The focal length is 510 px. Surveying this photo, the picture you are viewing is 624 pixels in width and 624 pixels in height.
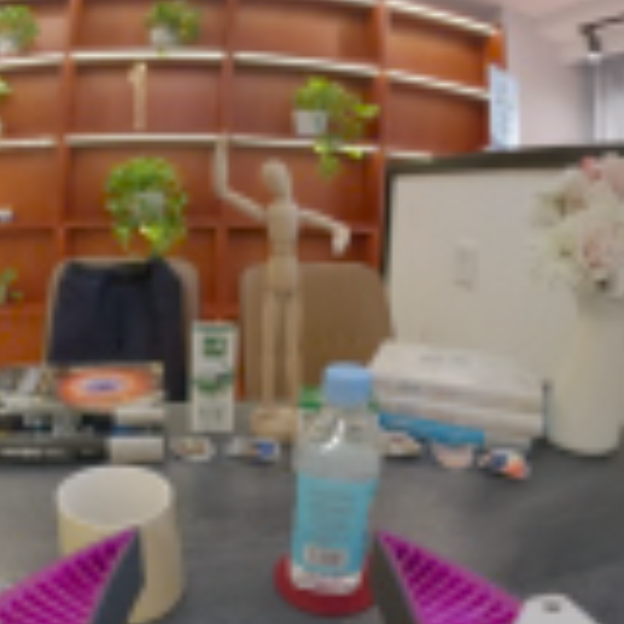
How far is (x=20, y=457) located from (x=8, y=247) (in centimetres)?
229.5

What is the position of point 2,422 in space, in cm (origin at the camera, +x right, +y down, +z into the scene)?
(-34.5, 12.3, 48.8)

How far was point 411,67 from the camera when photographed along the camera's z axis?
263.9 cm

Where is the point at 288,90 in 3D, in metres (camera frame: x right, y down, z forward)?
(-0.099, -1.175, 2.523)

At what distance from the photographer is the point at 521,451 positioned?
56.9 cm

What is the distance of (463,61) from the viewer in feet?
8.896

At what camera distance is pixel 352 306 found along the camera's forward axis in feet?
4.309

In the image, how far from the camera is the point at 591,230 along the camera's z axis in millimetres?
517

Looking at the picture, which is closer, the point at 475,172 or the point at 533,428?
the point at 533,428

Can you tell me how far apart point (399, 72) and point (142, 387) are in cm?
240.9

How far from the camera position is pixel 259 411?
623mm

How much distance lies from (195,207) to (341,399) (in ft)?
7.771

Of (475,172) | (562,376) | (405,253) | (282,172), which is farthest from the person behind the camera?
(405,253)

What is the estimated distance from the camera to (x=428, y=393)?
613mm

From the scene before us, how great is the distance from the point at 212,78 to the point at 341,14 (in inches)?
32.58

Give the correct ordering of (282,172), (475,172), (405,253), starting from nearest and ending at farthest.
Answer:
(282,172) < (475,172) < (405,253)

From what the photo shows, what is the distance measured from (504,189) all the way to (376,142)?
5.607 ft

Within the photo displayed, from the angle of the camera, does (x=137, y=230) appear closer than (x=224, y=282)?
Yes

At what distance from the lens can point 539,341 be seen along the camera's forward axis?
2.961 ft

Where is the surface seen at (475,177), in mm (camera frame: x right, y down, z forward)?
(380, -308, 1104)

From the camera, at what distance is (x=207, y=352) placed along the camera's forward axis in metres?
0.580

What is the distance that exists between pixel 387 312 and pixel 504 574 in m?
1.010

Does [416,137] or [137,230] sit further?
[416,137]
